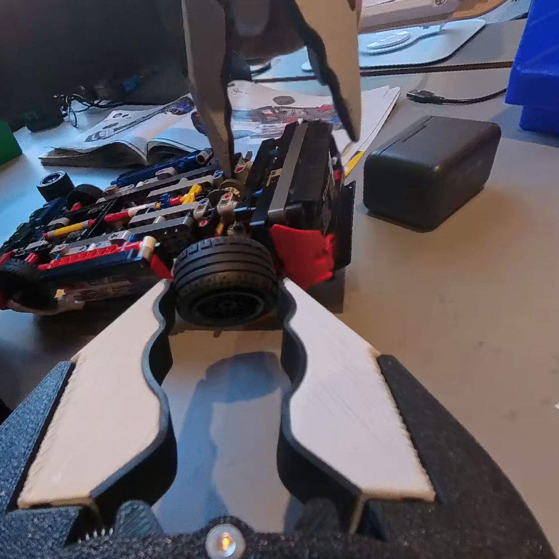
Query: Depth reading at the black wheel at (x=225, y=285) (centimetres)? Format: JSON
Result: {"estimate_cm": 12.9}
Query: What distance is the black box at (x=428, y=171) from the camera at (centimetres)? Format: JSON
Result: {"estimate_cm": 25.2}
Query: In the actual world, the black wheel at (x=225, y=285) is how far from the black box at (x=428, y=171) (centimetres)? Format: JSON
Result: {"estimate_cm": 18.0}
Query: Check whether the distance from the camera to the open booklet at (x=126, y=139) exceeds 20 centimeters. Format: JSON
Result: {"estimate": true}
